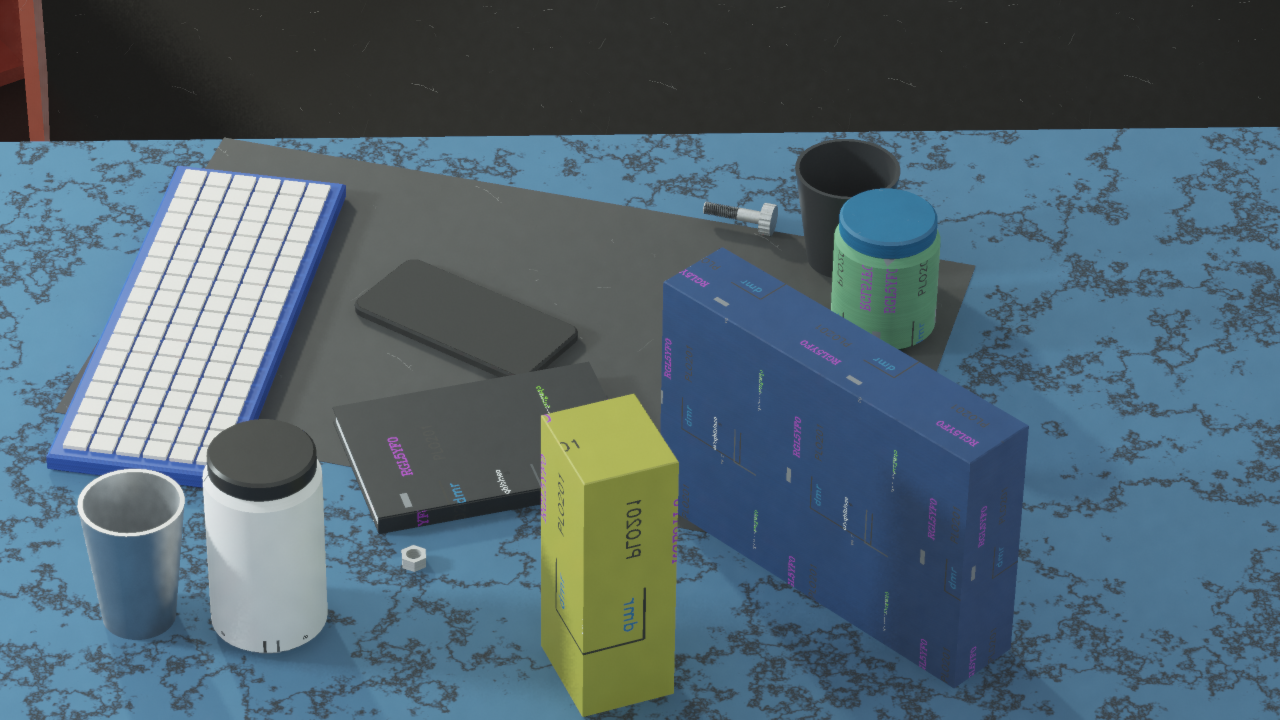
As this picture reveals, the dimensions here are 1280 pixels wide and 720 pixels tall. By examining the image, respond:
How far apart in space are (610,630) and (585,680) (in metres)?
0.04

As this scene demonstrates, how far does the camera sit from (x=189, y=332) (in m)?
3.23

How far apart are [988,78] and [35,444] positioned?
178.1cm

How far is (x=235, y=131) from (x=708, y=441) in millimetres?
1671

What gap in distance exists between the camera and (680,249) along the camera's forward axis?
3345mm

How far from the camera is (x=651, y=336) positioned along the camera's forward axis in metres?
3.26

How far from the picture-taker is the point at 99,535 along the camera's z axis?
2928mm

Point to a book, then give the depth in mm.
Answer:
(457, 445), 3134 mm

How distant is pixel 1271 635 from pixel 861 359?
0.34m

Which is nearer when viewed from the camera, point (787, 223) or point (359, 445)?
point (359, 445)

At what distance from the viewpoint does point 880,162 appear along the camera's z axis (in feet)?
10.88

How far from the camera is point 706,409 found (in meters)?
3.02

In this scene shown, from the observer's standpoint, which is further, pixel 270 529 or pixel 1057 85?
pixel 1057 85

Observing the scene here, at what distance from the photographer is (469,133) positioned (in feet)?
15.15

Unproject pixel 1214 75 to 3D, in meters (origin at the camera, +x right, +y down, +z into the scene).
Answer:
(0.601, -0.298, 4.721)

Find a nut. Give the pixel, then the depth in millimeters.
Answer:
(412,562), 3043 millimeters

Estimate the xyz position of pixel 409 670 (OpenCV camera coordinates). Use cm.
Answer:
(-15.2, 20.4, 296.8)

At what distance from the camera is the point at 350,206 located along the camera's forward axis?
3.38m
